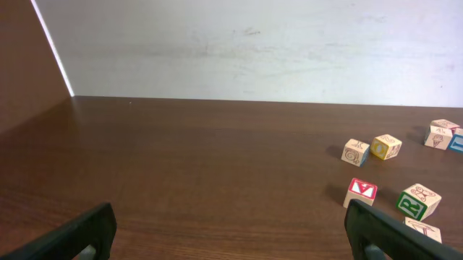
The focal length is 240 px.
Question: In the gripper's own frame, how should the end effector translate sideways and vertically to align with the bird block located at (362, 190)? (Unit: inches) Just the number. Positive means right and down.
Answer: 7, 5

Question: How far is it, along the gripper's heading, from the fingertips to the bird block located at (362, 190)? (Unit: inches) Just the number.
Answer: 6

